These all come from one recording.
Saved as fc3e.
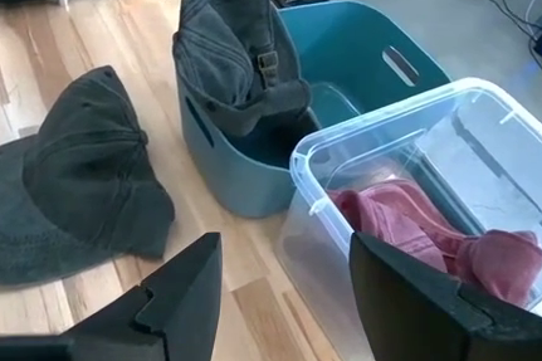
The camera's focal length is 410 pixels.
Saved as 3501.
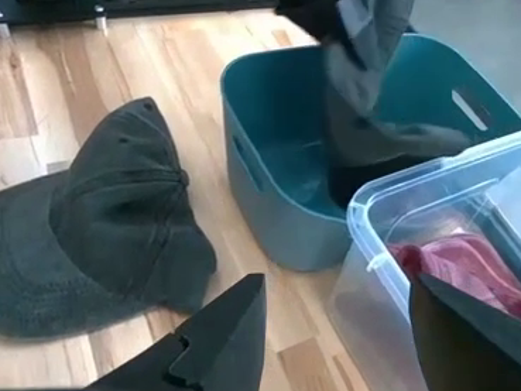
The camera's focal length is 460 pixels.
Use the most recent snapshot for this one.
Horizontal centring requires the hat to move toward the right.
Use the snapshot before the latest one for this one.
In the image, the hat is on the left.
